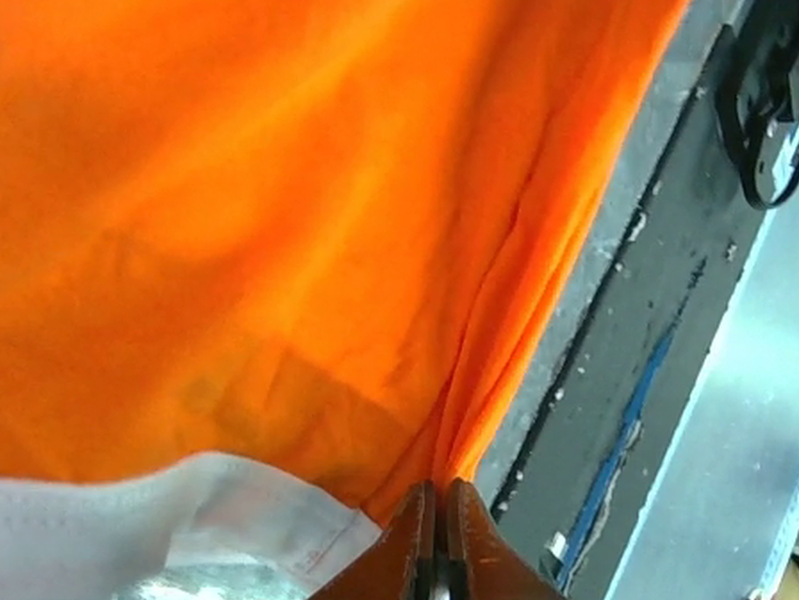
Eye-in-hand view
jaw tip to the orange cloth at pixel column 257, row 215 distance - 68 mm
